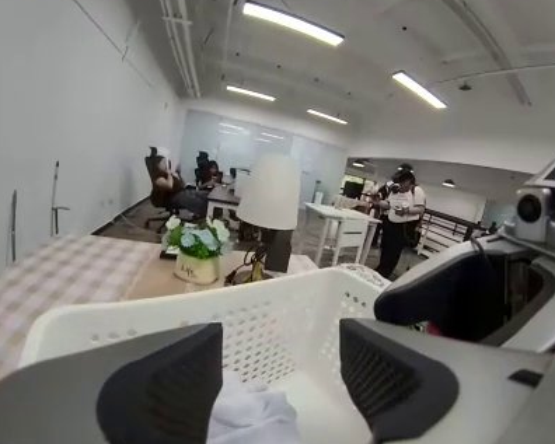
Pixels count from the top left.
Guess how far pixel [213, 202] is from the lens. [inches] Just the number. 68.2
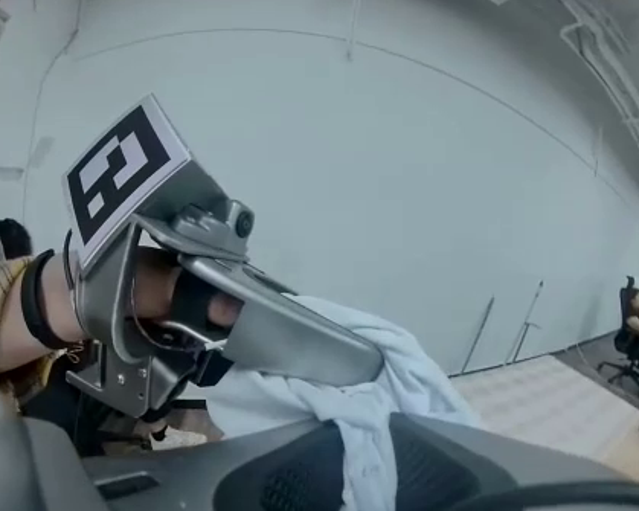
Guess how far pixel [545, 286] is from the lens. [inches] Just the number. 52.3
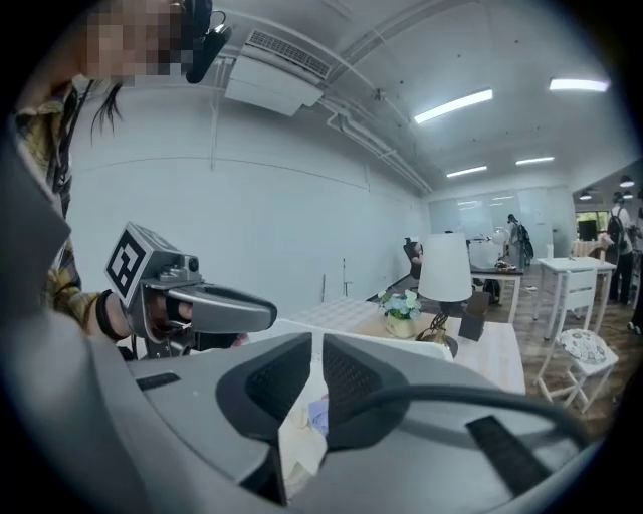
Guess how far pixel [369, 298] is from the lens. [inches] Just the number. 101.7
